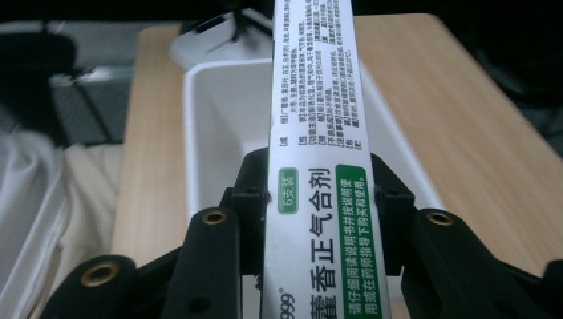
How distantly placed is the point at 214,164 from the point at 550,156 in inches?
18.65

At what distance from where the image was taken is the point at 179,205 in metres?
0.337

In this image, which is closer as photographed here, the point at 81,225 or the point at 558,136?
the point at 81,225

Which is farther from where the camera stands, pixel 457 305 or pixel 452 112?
pixel 452 112

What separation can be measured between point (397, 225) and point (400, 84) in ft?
1.523

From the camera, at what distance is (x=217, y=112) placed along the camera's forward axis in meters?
0.334

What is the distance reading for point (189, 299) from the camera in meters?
0.050

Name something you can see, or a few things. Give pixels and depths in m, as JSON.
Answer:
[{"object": "open white plastic bin", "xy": [199, 120], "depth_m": 0.288}]

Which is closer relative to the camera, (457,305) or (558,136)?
(457,305)

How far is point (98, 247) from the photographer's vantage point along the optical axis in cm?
34.5

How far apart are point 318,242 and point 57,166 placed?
1.411 feet

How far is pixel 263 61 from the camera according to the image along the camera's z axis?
1.015 feet

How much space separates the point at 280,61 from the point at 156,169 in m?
0.311

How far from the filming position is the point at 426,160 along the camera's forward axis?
1.305ft

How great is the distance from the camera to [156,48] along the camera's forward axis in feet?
1.625

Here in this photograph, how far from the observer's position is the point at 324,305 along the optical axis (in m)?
0.064

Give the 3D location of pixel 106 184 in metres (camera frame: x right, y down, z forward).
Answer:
(-0.239, 0.034, 0.395)

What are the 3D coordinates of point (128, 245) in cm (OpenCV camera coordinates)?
(-16.4, 9.2, 30.8)
